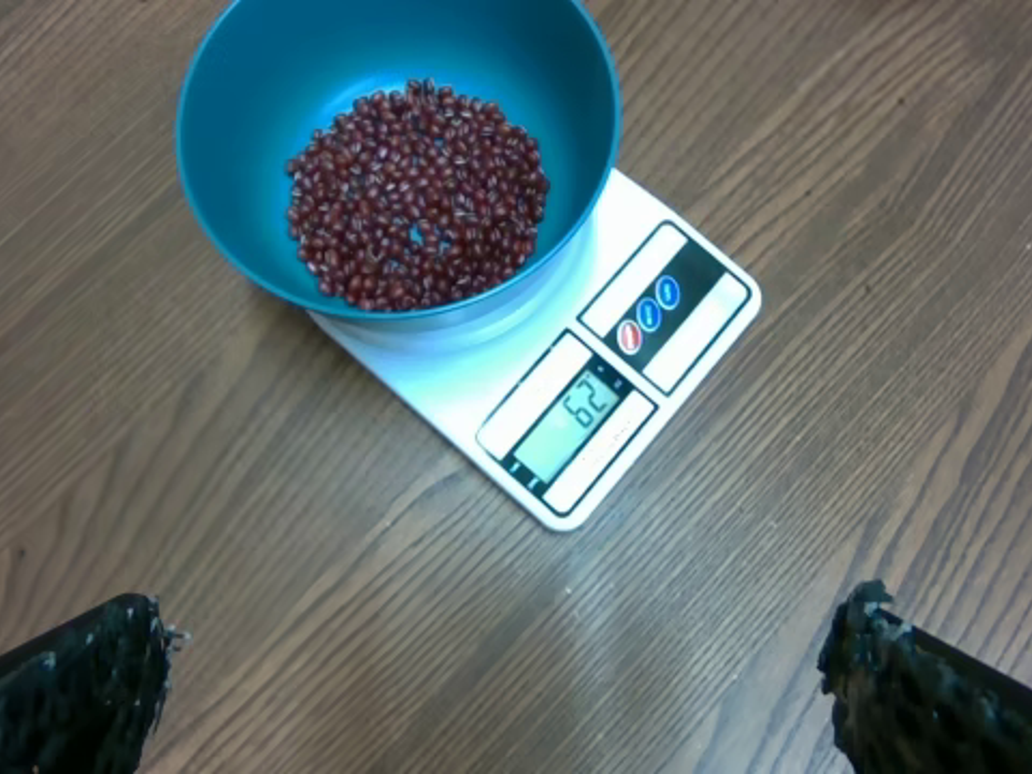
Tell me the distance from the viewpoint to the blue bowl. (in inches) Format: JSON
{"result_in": 11.7}
